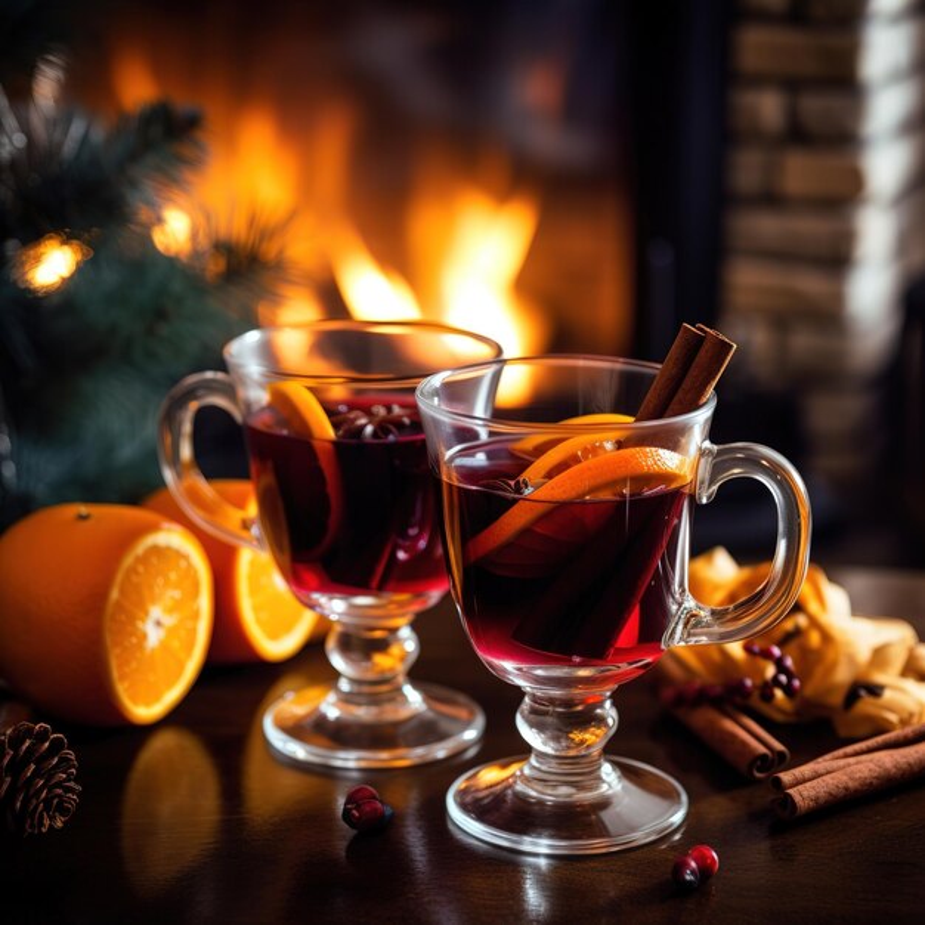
From end to end, how long is the glass mug seen at (x=585, y=578)?
0.141 m

Could a parallel gripper set to 0.04 m close around the cinnamon stick in glass seen at (x=687, y=373)? Answer yes or no.
yes

What's the minimum gripper opening that fits around the glass mug seen at (x=585, y=578)?
0.099 m

The star anise seen at (x=373, y=421), length end to end?
0.026 m

